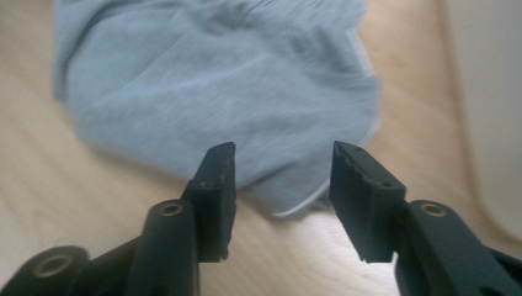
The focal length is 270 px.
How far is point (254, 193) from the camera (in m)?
0.19
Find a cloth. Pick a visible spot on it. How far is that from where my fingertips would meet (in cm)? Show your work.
Where the fingertips would meet: at (281, 163), depth ≈ 11.2 cm
Cloth: at (209, 93), depth ≈ 21.2 cm
Forward = object depth - fingertip depth = 21.2 - 11.2 = 10.0 cm
Right of the fingertips ≈ -4.9 cm
Down from the fingertips ≈ -5.0 cm
Distance = √(forward² + right² + down²) = √(10.0² + (-4.9)² + (-5.0)²) = 12.2 cm
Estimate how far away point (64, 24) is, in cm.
22.9
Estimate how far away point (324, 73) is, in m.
0.22
